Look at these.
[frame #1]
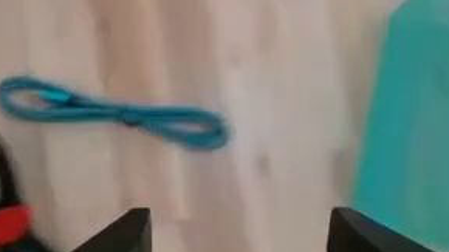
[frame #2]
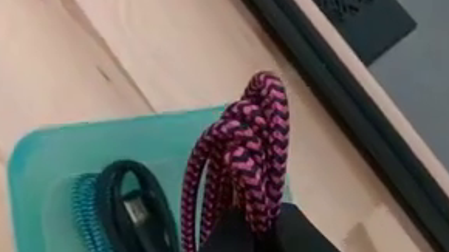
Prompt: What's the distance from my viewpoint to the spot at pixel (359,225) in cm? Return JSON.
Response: {"value_cm": 31.0}

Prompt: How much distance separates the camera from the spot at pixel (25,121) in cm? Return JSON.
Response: {"value_cm": 28.2}

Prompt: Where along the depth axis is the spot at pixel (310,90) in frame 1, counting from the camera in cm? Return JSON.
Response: {"value_cm": 37.0}

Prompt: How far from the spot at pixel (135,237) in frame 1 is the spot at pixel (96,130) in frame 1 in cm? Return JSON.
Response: {"value_cm": 25.3}

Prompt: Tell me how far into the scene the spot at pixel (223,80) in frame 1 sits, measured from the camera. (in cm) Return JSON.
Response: {"value_cm": 35.5}

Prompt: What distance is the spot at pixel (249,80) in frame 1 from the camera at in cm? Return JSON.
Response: {"value_cm": 36.0}

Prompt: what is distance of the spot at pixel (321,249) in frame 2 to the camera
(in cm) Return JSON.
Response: {"value_cm": 8.1}

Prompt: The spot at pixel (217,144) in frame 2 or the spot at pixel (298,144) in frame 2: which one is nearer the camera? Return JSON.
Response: {"value": "spot at pixel (217,144) in frame 2"}

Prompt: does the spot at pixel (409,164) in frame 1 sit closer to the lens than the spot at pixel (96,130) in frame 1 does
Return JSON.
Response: {"value": false}

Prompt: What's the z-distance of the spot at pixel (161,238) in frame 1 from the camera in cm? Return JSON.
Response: {"value_cm": 33.0}

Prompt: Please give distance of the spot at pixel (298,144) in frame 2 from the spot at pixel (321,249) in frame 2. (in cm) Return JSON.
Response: {"value_cm": 23.8}

